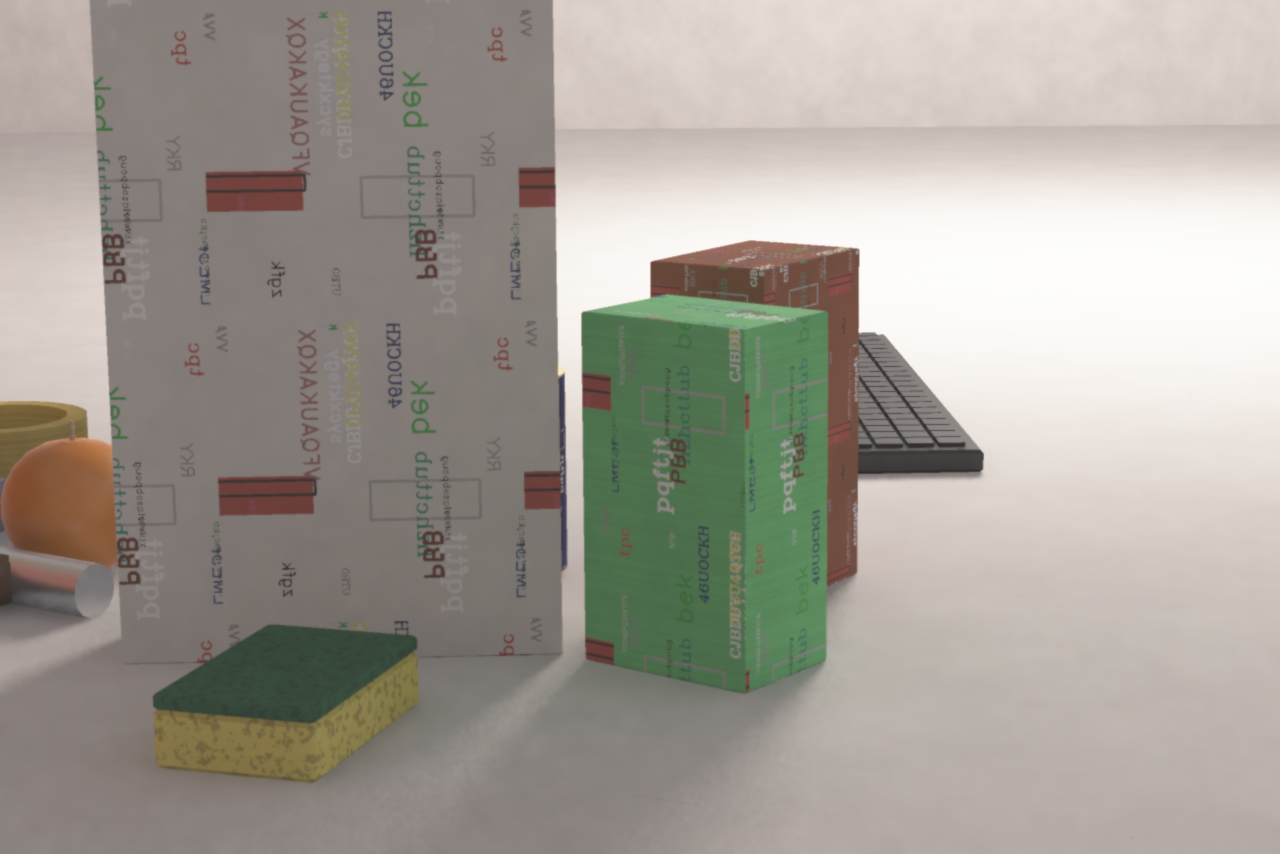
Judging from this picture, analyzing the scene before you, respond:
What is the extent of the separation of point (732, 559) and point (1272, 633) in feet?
0.906

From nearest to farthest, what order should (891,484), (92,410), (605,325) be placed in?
(605,325) < (891,484) < (92,410)

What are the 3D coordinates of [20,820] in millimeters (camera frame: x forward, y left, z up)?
(977, 234, -149)

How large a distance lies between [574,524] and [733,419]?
1.139ft

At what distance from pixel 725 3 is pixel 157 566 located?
9.517 feet

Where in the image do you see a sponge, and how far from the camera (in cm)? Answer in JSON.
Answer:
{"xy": [286, 702], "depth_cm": 101.7}

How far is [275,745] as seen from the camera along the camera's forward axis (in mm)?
1015

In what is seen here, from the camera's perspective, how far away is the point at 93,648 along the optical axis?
1.204 metres

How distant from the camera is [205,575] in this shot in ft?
3.841

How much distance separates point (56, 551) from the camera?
130.8cm

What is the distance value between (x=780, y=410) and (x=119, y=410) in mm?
295

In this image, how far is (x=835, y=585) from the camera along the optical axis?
130.4 cm

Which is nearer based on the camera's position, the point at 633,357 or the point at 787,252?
the point at 633,357

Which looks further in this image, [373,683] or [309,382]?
[309,382]

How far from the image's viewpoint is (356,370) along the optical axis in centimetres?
115.6

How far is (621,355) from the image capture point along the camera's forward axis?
1.137 m

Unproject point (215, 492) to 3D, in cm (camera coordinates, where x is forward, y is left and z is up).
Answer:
(116.4, 19.1, -2.9)

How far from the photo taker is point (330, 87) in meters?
1.131
